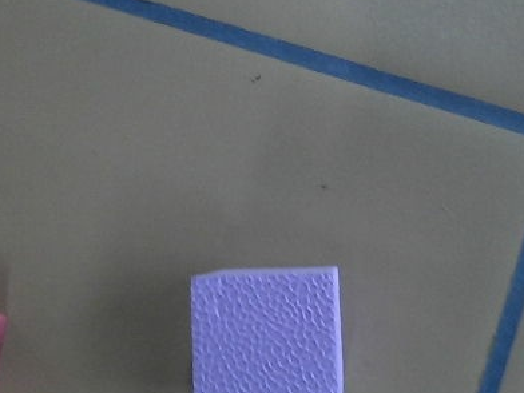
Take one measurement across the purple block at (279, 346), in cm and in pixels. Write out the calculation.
Actual size ≈ 6.1 cm
Opposite edges: (192, 349), (339, 344)
Apparent size = √((339 - 192)² + (349 - 344)²) = 147 px
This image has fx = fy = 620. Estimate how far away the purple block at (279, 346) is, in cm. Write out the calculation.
Depth = focal length × actual size / apparent size = 620 × 6.1 / 147 = 25.7 cm
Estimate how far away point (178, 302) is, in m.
0.316
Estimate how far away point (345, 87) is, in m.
0.315
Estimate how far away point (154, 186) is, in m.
0.316
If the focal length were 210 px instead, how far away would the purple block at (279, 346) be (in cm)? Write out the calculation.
Depth = focal length × actual size / apparent size = 210 × 6.1 / 147 = 8.7 cm
